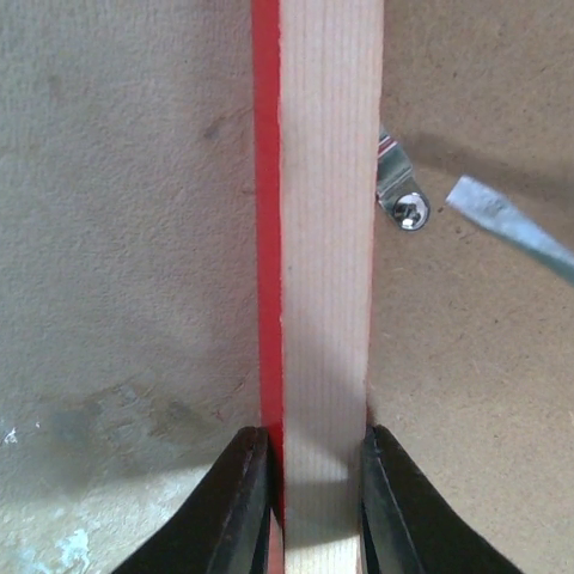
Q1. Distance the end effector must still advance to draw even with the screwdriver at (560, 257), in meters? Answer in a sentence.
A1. The axial distance from the jaws to the screwdriver at (560, 257) is 0.022 meters.

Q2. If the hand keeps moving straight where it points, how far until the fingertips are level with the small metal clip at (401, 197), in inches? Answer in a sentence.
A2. For the fingertips to be even with the small metal clip at (401, 197), the arm must advance 0.6 inches.

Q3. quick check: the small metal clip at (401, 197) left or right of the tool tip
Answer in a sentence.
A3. With respect to the fingers, the small metal clip at (401, 197) is located on the right.

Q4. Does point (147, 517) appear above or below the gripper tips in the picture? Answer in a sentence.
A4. Point (147, 517) appears below the gripper tips in the picture.

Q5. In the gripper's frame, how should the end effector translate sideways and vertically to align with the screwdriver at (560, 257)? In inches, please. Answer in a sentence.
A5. Move the gripper 2.1 inches to the right and 1.4 inches up.

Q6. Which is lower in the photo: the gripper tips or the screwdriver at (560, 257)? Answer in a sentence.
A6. The gripper tips are lower in the photo.

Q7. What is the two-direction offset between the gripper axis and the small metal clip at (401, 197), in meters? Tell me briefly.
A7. You'd move 0.016 meters to the right and 0.049 meters up.

